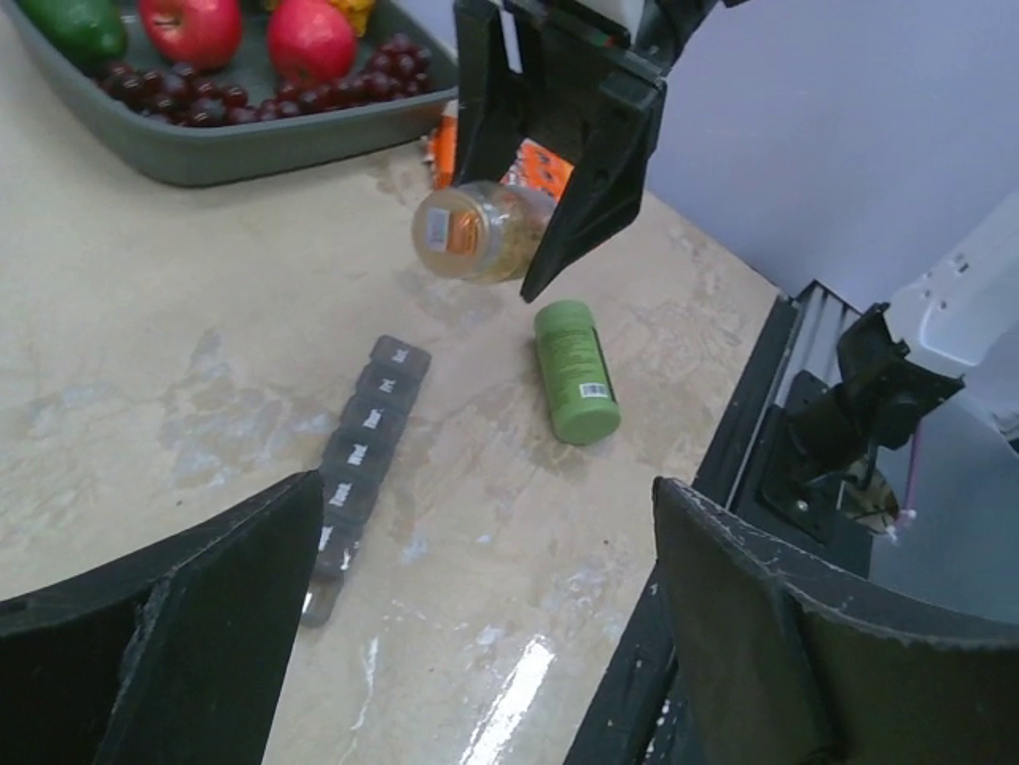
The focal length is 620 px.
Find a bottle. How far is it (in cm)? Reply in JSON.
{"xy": [575, 373], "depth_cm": 45.7}
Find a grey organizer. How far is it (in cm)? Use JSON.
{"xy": [175, 155], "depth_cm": 43.7}
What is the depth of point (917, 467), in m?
0.62
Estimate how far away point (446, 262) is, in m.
0.28
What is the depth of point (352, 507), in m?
0.35
